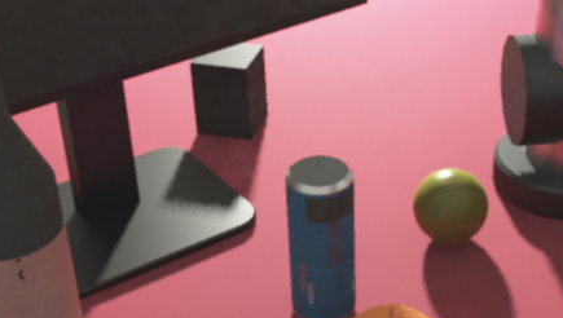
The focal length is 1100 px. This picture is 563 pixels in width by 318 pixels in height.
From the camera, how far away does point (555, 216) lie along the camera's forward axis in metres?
0.995

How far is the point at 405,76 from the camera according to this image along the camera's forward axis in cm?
125.3

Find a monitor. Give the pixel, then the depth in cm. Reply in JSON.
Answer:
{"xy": [56, 17], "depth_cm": 90.1}

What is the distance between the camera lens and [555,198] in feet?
3.232

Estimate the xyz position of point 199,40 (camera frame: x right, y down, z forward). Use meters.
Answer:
(-0.072, -0.105, 0.989)

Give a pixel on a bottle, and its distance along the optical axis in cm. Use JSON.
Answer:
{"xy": [7, 238], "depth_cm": 72.8}

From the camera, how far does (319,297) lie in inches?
34.41

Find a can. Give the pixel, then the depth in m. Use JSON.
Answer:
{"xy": [321, 238], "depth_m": 0.843}

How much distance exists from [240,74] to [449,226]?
0.288 meters

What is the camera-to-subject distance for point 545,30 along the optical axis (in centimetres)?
94.6

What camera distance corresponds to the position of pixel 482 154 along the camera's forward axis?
1104 mm

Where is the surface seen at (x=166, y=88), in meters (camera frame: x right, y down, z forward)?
(-0.130, -0.080, 1.255)

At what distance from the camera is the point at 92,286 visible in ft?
3.073

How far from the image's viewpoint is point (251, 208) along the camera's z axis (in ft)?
3.356
